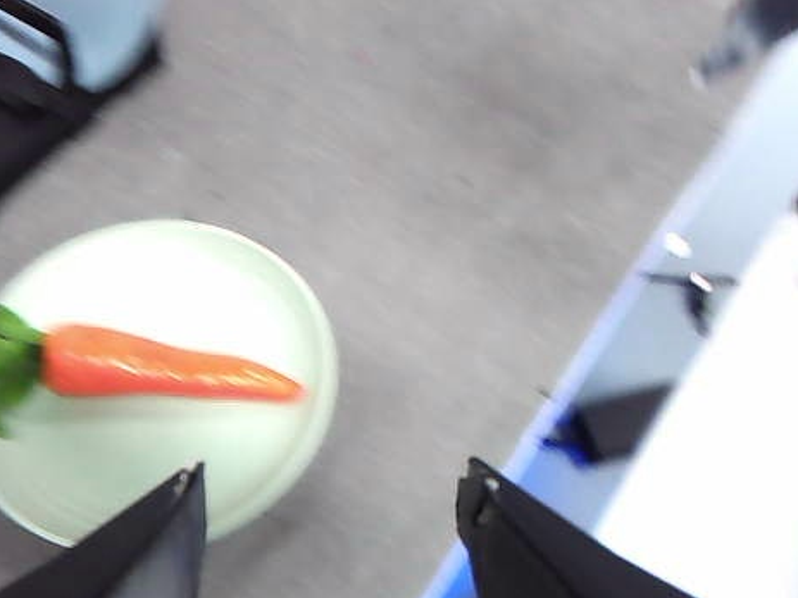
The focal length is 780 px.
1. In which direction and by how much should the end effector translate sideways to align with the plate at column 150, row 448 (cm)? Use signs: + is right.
-10.2
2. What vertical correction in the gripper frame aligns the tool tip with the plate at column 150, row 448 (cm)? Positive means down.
14.2
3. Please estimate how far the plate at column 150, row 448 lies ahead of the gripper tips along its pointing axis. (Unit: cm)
26.6
